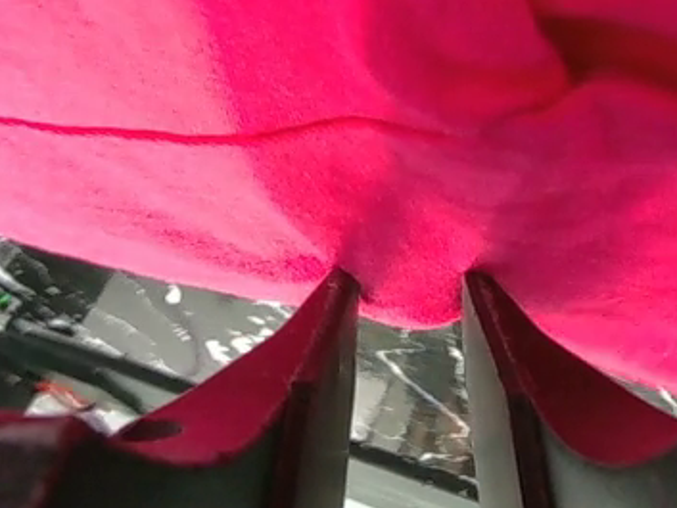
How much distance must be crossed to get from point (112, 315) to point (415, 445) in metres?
0.134

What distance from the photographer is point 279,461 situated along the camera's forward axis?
0.225 ft

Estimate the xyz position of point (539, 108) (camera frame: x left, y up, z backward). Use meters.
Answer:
(-0.023, 0.016, -0.082)

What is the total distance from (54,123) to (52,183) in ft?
0.083

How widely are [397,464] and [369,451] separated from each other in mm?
15

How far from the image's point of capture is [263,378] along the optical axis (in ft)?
0.305

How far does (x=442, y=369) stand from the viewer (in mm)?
214

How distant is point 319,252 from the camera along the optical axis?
0.141m

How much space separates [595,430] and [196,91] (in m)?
0.070

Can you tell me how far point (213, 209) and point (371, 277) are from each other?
3.2 cm

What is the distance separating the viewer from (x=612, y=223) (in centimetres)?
10.0

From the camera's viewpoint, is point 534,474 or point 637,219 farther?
point 637,219

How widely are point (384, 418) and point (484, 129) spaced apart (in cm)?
21.8

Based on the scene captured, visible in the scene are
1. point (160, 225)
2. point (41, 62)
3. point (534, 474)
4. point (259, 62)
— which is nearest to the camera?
point (534, 474)

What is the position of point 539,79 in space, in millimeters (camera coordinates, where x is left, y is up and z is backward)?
(-22, 19, -79)

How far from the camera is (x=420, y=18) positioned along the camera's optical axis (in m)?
0.076

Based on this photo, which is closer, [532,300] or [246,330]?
[532,300]

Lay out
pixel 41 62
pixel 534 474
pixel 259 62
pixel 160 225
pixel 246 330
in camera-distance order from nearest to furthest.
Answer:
pixel 534 474, pixel 259 62, pixel 41 62, pixel 160 225, pixel 246 330

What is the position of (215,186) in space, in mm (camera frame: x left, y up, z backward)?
(21, 12, -131)

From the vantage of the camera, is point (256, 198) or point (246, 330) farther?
point (246, 330)

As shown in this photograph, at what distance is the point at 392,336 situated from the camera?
0.205 m

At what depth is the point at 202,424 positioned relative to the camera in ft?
0.253

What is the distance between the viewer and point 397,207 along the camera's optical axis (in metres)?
0.116
